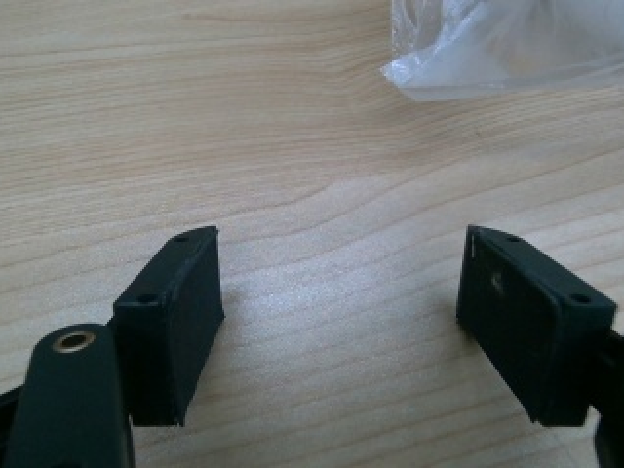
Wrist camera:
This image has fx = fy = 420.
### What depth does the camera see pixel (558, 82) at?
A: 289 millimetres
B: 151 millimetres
B

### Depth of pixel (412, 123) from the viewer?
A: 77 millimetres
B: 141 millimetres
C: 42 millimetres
B

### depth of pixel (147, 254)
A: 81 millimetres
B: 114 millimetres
B

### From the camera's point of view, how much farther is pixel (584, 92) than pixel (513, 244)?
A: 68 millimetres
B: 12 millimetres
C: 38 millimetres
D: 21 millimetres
A

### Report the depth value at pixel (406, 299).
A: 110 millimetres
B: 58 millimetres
A

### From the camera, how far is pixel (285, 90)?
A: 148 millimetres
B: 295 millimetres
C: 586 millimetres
A

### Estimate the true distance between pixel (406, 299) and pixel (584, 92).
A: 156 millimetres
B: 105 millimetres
B

